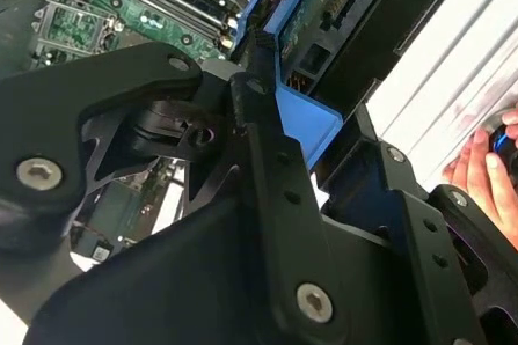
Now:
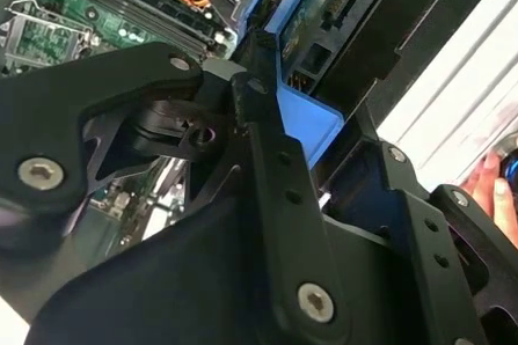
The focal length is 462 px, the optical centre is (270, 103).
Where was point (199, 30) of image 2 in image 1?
[214, 16]
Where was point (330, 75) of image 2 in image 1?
moved
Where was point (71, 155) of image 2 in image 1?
on the gripper
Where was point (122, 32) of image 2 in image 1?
[143, 19]
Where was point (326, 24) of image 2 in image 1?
moved
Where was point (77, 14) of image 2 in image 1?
[102, 2]
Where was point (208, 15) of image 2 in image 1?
[221, 2]
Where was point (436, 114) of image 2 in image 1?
[429, 93]
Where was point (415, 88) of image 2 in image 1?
[409, 70]
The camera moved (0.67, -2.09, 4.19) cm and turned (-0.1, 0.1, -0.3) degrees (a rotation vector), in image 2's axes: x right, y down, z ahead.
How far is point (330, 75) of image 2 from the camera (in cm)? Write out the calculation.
In image 1: it moved, so can't triangulate
Depth by eye: about 13.2 cm
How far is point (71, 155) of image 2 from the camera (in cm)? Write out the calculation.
In image 1: it moves with the camera, so can't triangulate
Depth by eye: about 7.1 cm
